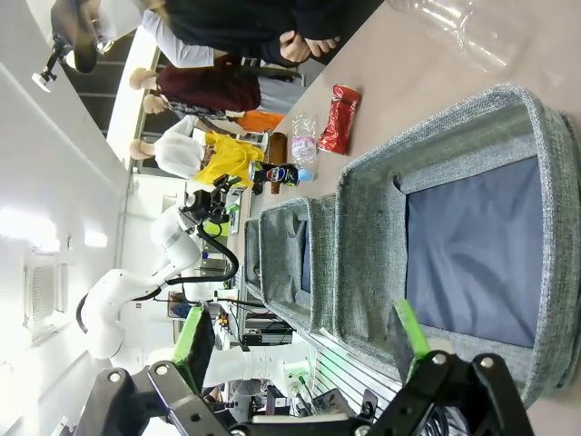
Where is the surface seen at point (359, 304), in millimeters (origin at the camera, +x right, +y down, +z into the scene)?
(89, 102, 408)

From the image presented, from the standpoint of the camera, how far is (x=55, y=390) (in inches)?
87.76

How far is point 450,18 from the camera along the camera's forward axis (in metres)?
0.320

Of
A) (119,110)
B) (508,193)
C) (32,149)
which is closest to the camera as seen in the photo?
(508,193)

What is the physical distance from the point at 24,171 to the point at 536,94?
3041 mm

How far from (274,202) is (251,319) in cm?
158.9

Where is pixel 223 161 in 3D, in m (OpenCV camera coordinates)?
(-0.562, -0.538, 2.671)

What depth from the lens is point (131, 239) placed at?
16.156ft

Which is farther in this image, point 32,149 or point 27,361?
point 32,149

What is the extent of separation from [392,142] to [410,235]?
0.139m

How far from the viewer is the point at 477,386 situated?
0.276ft

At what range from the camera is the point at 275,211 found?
2.407 ft

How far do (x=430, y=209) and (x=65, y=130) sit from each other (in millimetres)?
3623

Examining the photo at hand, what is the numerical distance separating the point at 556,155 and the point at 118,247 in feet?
18.236

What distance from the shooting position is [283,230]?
764 mm

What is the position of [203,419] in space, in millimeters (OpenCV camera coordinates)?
(-23, 51, 75)

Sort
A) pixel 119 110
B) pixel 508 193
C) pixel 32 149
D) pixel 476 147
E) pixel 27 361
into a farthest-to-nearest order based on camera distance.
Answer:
pixel 119 110, pixel 32 149, pixel 27 361, pixel 476 147, pixel 508 193

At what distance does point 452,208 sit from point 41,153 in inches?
125.74

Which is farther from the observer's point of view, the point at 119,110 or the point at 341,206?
the point at 119,110

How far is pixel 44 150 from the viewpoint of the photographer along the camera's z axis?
235.3 centimetres

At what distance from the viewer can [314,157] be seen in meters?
0.751

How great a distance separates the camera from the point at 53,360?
2.328 m
